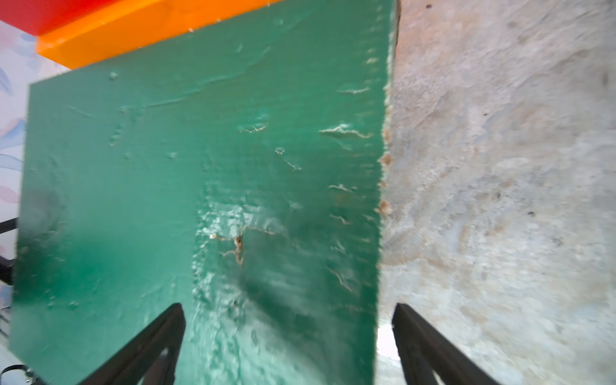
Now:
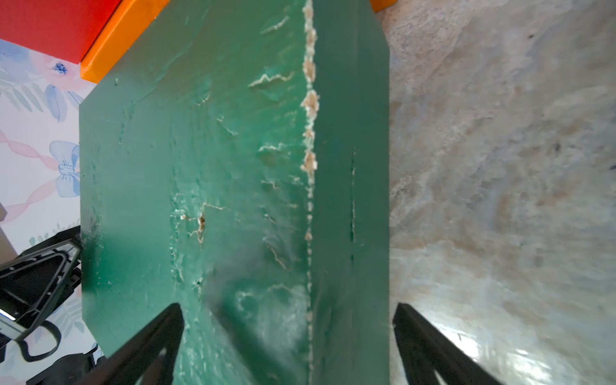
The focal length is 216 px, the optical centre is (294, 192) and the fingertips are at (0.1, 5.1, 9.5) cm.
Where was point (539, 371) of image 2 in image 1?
[481, 356]
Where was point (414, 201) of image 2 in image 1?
[398, 226]
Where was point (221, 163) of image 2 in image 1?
[277, 191]
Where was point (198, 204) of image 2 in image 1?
[237, 225]
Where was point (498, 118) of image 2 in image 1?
[462, 168]
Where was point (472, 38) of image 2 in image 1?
[447, 105]
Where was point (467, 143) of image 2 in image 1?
[440, 184]
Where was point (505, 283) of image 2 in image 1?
[462, 292]
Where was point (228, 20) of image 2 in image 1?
[297, 69]
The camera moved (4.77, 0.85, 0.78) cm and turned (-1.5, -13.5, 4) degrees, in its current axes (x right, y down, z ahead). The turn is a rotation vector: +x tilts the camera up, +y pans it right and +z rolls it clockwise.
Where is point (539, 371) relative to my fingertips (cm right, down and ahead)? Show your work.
In image 1: (481, 356)
Lens distortion: small
Without the rotation = (481, 356) rotated by (1.5, 13.5, -4) degrees = (605, 376)
Disparity in x = 605 - 539 = 66 px
Pixels from centre = 605 - 294 = 311 px
Depth = (focal length * move right - pixels from centre * move ahead) / disparity = (216 * 4.77 - 311 * 0.78) / 66 = (1030.32 - 242.58) / 66 = 787.74 / 66 = 11.9 cm
Right of the camera: about 13.5 cm
Down from the camera: about 9.1 cm
Offset = (right, down, depth) - fingertips = (13.5, 9.1, 11.9) - (0.1, 5.1, 9.5) = (13.4, 4.0, 2.4) cm
Between the fingers? no
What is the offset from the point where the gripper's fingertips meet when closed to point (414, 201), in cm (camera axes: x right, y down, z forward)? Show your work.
In image 1: (398, 226)
Lens distortion: small
Without the rotation = (398, 226) rotated by (1.5, 13.5, -4) degrees = (472, 215)
Disparity in x = 472 - 414 = 58 px
Pixels from centre = 472 - 294 = 178 px
Depth = (focal length * move right - pixels from centre * move ahead) / disparity = (216 * 4.77 - 178 * 0.78) / 58 = (1030.32 - 138.84) / 58 = 891.48 / 58 = 15.4 cm
Right of the camera = (x - centre x) * depth / focal length = (414 - 294) * 15.4 / 216 = 8.6 cm
Down from the camera = (y - centre y) * depth / focal length = (201 - 192) * 15.4 / 216 = 0.6 cm
Offset = (right, down, depth) - fingertips = (8.6, 0.6, 15.4) - (0.1, 5.1, 9.5) = (8.5, -4.5, 5.9) cm
Between the fingers? no
